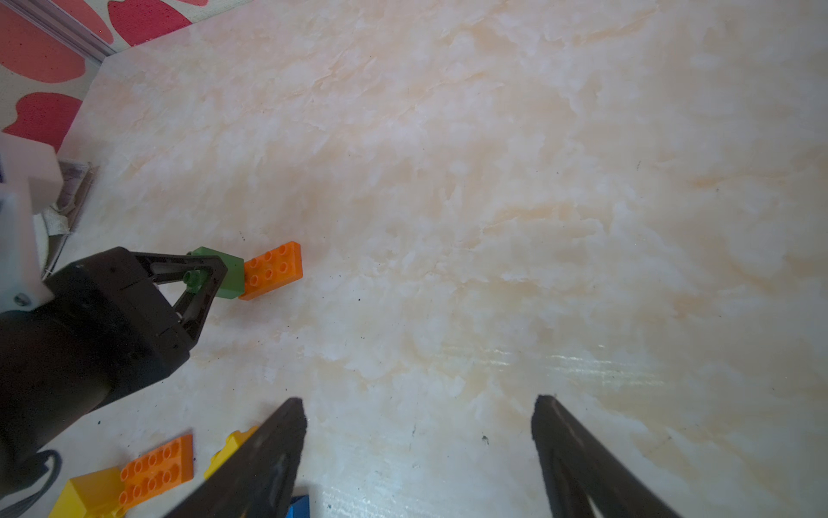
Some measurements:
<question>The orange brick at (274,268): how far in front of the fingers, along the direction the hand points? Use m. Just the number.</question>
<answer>0.158</answer>
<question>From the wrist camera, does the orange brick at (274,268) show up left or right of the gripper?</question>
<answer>left</answer>
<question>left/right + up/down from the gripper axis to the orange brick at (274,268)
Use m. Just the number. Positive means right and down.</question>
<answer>[-0.127, 0.040]</answer>
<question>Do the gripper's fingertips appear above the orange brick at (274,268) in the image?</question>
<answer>no</answer>
